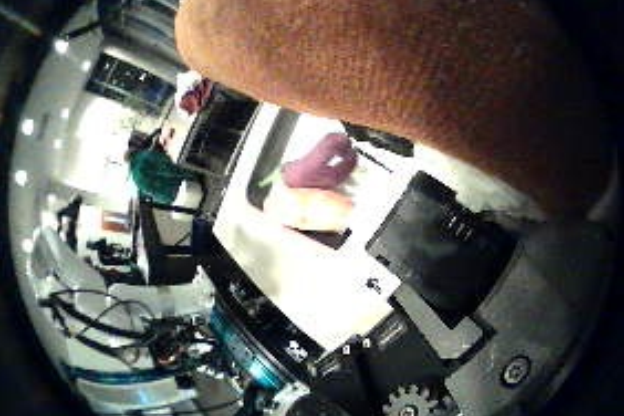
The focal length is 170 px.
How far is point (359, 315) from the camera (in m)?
0.295
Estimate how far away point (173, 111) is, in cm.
181.1
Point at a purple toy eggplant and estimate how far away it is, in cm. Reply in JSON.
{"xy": [328, 167], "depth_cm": 24.8}
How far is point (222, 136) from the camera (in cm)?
198.1
